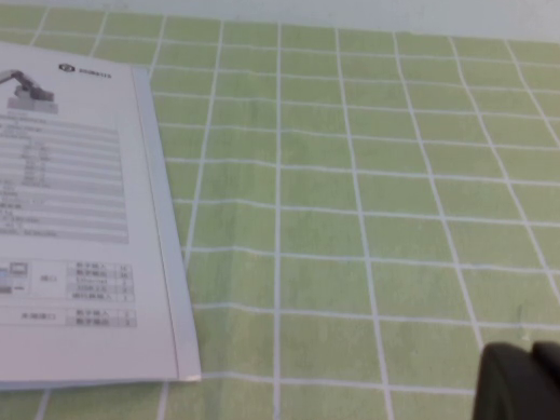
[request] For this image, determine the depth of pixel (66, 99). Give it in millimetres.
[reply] 434
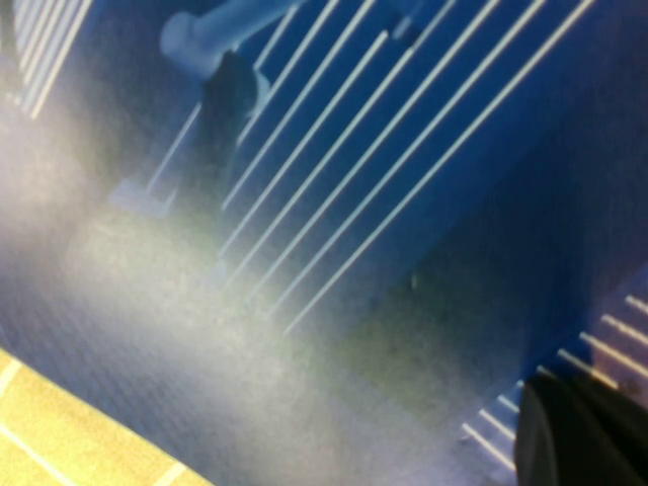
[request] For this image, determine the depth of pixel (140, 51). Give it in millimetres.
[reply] 101
